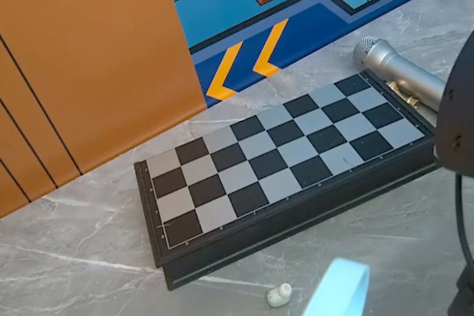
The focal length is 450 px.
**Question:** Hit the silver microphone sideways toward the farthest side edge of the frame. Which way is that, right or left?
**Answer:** left

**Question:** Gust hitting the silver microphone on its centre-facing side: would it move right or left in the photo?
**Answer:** right

